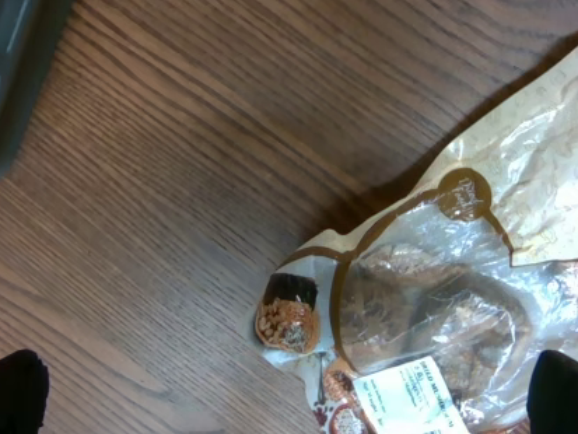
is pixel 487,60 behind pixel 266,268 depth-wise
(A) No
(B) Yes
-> (A) No
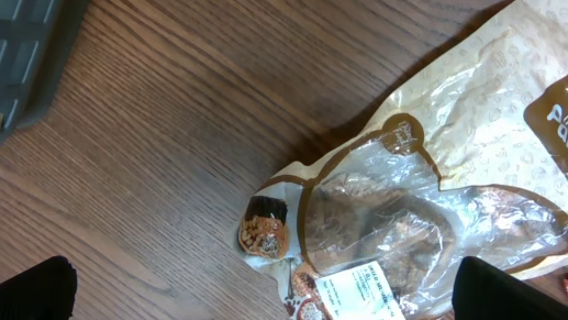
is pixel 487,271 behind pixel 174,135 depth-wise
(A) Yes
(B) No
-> (B) No
